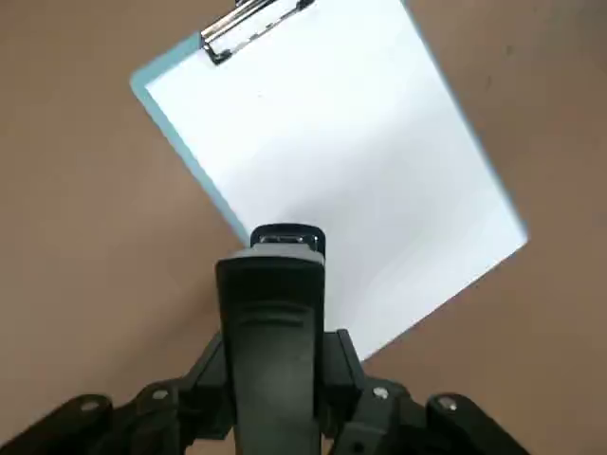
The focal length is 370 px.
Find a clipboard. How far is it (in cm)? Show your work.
Pixel: (443, 223)
Endpoints: (232, 228), (444, 79)
Apparent size = √((444 − 232)² + (228 − 79)²) = 259 px
True size ≈ 22.1 cm
Depth = focal length × true size ÷ apparent size = 370 × 22.1 ÷ 259 = 31.6 cm
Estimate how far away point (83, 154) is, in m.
0.283
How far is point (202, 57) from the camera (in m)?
0.282
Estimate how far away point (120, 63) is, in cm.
27.7
